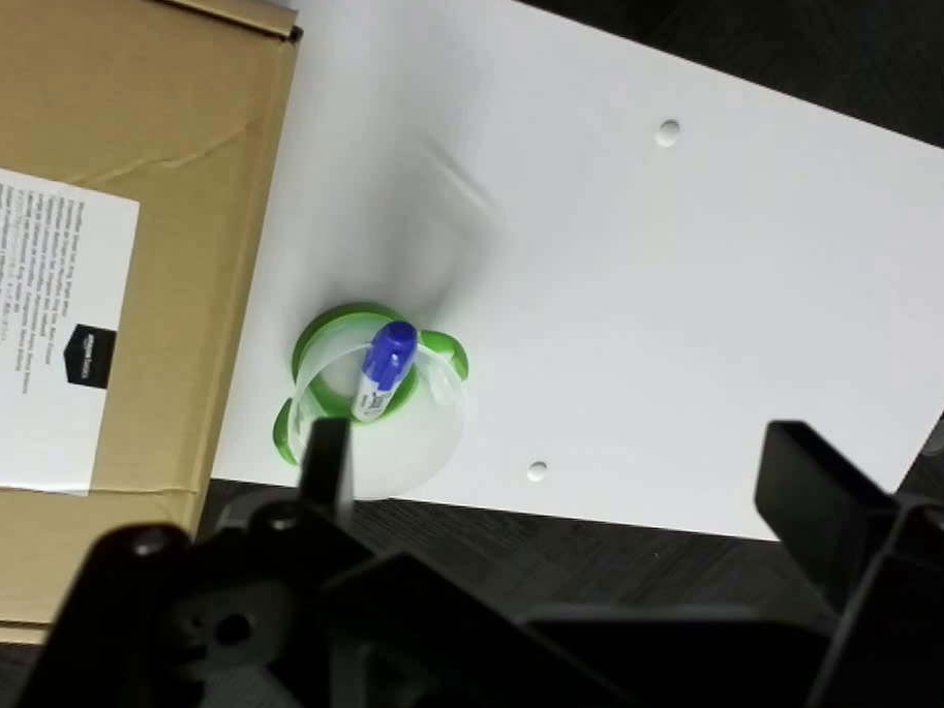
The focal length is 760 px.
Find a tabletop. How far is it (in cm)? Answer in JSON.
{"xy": [679, 301], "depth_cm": 47.3}
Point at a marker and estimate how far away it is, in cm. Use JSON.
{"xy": [384, 373], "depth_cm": 34.4}
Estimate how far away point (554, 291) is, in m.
0.451
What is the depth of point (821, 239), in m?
0.476
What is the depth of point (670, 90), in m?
0.413
